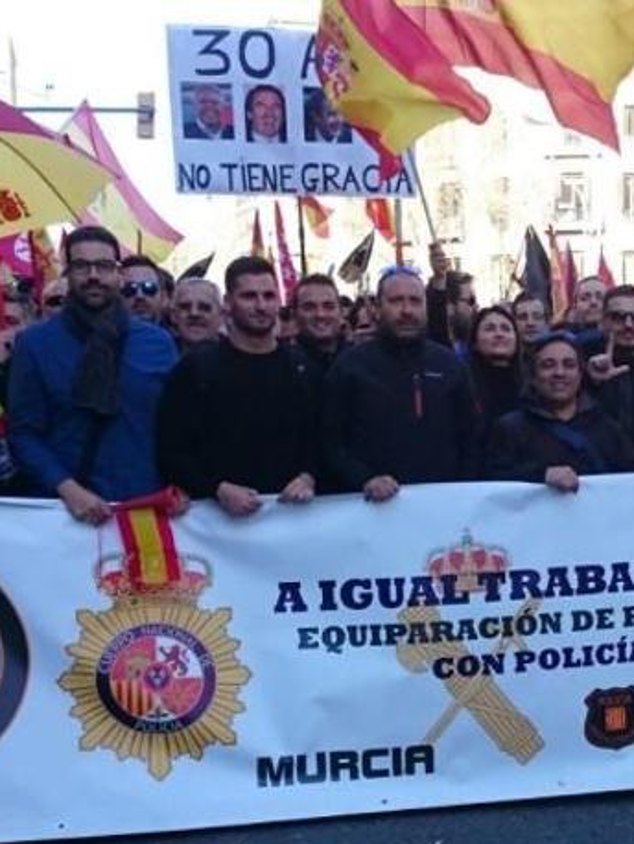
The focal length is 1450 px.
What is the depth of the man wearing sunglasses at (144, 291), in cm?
654.3
